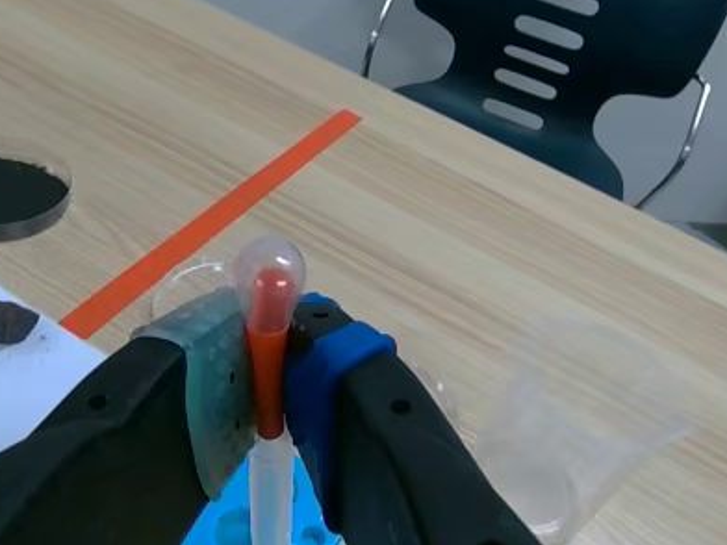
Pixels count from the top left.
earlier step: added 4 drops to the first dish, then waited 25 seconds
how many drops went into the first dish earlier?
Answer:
4 drops
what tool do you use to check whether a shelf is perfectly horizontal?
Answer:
a spirit level
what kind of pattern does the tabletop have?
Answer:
it has a light wood grain with long pale streaks.
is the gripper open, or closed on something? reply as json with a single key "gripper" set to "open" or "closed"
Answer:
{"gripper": "closed"}
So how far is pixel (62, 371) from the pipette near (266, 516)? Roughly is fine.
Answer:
about 28 centimeters
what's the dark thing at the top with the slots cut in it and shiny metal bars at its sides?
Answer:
a chair
